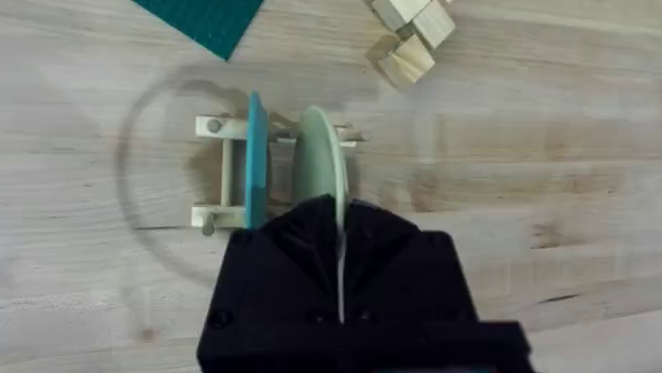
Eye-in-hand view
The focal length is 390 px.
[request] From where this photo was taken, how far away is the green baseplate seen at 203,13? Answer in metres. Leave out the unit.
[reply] 0.294
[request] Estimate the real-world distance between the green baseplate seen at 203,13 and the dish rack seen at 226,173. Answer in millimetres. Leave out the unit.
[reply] 121
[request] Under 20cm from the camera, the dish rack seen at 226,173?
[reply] no
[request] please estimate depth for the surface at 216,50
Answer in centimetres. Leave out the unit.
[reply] 29.9
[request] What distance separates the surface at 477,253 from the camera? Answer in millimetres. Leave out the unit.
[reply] 389
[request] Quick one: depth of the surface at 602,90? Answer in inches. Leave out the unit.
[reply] 16.2
